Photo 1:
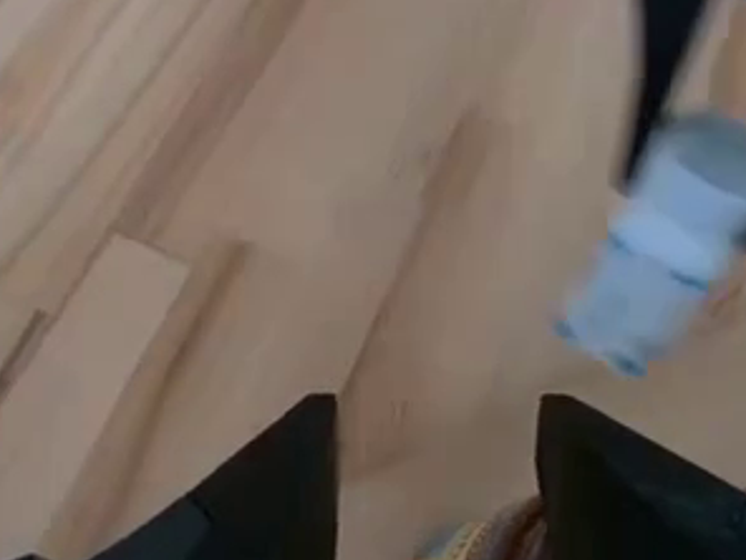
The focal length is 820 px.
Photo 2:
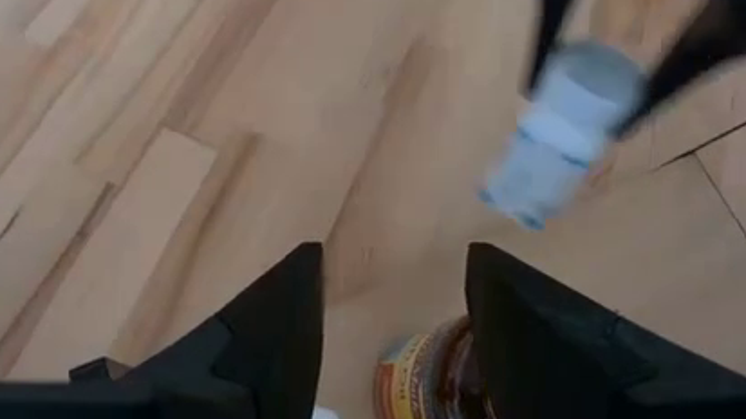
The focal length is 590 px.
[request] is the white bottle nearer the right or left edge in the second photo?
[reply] right
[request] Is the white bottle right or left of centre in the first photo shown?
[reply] right
